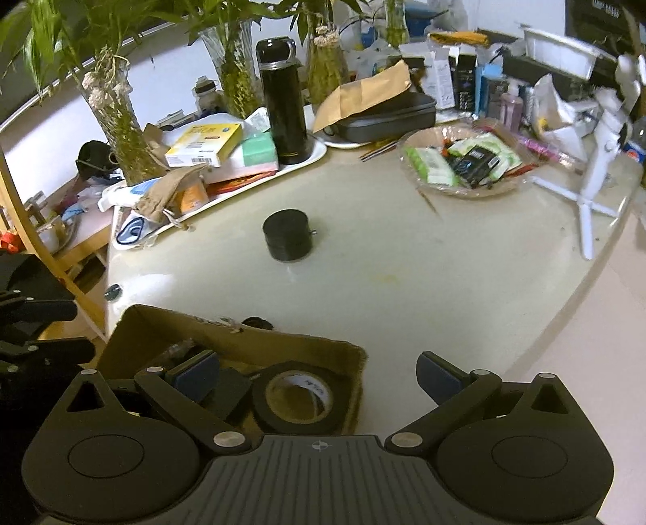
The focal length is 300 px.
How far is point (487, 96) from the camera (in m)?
0.52
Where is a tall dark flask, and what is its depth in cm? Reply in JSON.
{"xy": [279, 64], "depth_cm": 38.7}
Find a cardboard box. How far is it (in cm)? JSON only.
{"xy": [146, 330], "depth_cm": 27.8}
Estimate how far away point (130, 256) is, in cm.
43.6
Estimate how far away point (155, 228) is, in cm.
42.6
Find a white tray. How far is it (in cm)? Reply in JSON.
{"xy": [319, 148], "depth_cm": 53.4}
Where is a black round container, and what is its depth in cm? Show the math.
Pixel: (288, 236)
Edge pixels: (265, 241), (310, 229)
Size in pixels = sqrt((310 - 265)^2 + (241 - 229)^2) = 47 px
True size ≈ 5.4 cm
Distance from the camera = focal length * true size / size in pixels = 300 * 5.4 / 47 = 34.5 cm
